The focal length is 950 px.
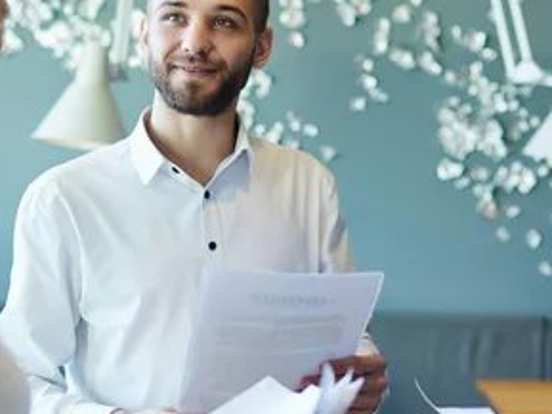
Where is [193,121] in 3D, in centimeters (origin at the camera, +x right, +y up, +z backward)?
(-16, 17, -188)

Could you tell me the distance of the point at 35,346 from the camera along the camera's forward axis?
1.70 metres

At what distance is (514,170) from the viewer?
3923mm

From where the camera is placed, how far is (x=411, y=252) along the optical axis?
157 inches

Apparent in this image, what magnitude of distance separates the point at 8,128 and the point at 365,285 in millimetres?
2871

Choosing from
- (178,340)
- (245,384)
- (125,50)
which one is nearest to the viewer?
(245,384)

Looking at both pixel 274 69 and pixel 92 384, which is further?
pixel 274 69

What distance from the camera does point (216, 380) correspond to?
145 cm

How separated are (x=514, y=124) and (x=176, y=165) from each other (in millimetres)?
2371

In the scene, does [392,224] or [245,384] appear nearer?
[245,384]

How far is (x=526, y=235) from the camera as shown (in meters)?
3.95

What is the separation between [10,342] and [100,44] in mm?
2214

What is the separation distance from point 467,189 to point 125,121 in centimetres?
144

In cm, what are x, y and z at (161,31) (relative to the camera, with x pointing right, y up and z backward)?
(-23, 35, -192)

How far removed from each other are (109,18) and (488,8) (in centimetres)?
155

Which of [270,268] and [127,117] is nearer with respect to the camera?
[270,268]

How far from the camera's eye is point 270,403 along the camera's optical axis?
41.8 inches

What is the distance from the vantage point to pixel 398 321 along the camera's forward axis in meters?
3.92

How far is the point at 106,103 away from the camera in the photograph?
3407mm

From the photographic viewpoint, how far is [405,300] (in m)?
4.01

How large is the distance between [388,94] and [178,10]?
2.11 metres

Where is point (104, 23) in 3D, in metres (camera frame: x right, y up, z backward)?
(-0.70, 0.75, -3.95)

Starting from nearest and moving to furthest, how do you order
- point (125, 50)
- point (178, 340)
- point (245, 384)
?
point (245, 384), point (178, 340), point (125, 50)
